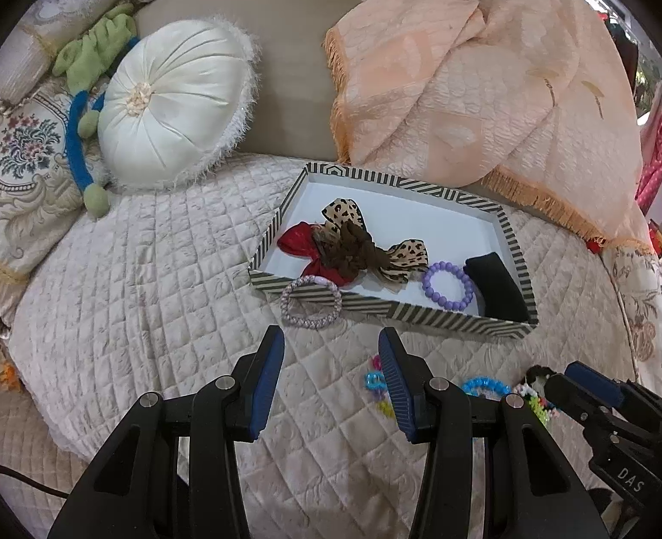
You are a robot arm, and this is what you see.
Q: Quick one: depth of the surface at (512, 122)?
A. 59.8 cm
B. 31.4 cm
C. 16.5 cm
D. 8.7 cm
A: B
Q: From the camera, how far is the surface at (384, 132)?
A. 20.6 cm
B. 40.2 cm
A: B
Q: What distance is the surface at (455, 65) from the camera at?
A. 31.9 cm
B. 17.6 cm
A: A
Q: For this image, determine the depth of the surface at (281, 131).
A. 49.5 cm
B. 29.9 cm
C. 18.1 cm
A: A
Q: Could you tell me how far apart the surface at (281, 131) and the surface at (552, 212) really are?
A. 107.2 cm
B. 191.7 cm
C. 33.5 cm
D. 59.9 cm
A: D
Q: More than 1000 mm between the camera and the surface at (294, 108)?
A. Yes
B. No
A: B
